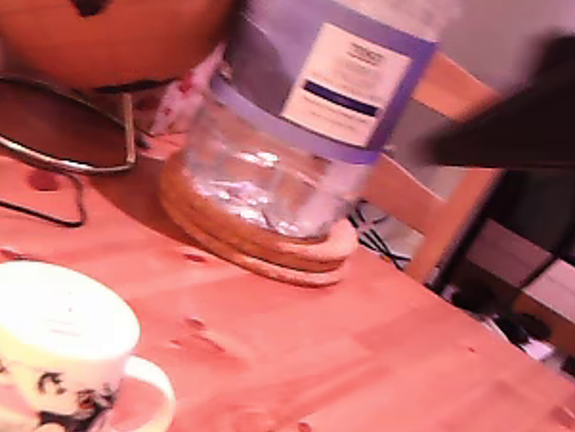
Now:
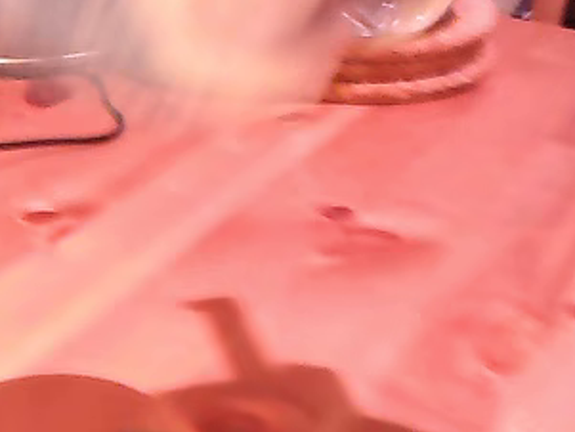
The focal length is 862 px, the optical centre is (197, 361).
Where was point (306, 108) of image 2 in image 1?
[208, 256]
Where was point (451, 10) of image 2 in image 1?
[328, 233]
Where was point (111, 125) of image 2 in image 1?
[77, 218]
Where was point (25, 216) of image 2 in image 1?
[1, 251]
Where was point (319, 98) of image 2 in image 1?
[218, 254]
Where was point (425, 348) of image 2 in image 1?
[203, 409]
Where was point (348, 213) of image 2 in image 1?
[200, 325]
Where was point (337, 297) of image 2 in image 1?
[168, 366]
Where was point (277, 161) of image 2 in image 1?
[173, 281]
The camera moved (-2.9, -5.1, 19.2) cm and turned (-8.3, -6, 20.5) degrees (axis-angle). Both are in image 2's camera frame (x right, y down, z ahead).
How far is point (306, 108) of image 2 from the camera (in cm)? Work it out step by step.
Match in image 1: (208, 256)
Lens distortion: small
Corrected for the turn = (208, 256) rotated by (8.3, 6, -20.5) degrees = (237, 114)
Parallax in x = 237 − 306 = -69 px
Pixels from centre = 237 − 197 = 40 px
Depth = (focal length × move right − pixels from centre × move ahead) ÷ parallax = (862 × (-2.9) − 40 × 19.2) ÷ (-69) = (-2499.8 − 768) ÷ (-69) = -3267.8 ÷ (-69) = 47.4 cm
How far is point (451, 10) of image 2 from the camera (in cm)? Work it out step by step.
Match in image 1: (328, 233)
Lens distortion: small
Corrected for the turn = (328, 233) rotated by (8.3, 6, -20.5) degrees = (347, 43)
Parallax in x = 347 − 451 = -104 px
Pixels from centre = 347 − 197 = 150 px
Depth = (focal length × move right − pixels from centre × move ahead) ÷ parallax = (862 × (-2.9) − 150 × 19.2) ÷ (-104) = (-2499.8 − 2880) ÷ (-104) = -5379.8 ÷ (-104) = 51.7 cm
